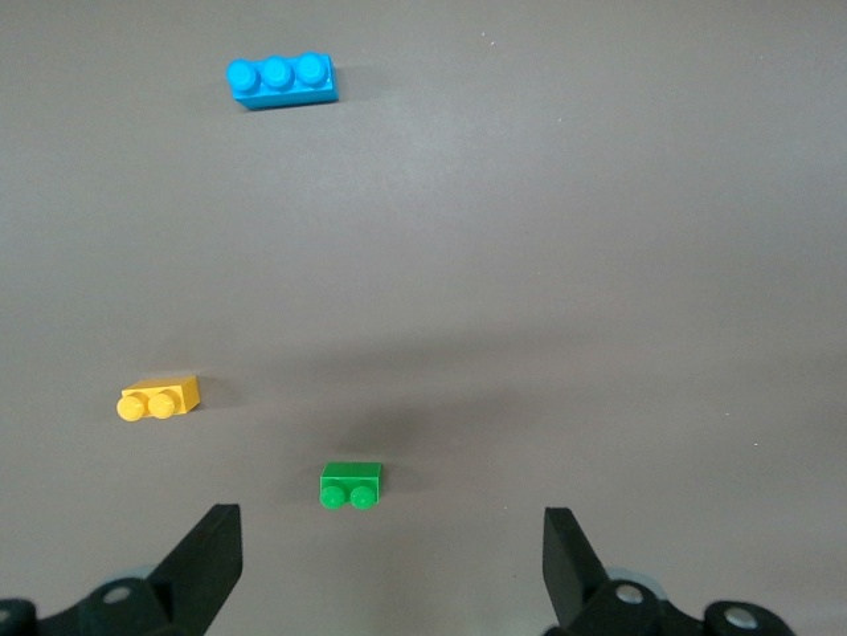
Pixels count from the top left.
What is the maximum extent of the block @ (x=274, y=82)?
about 9.5 cm
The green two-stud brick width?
about 6.3 cm
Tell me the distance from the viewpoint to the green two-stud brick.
about 54.5 cm
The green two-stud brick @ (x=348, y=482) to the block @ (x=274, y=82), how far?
about 40.1 cm
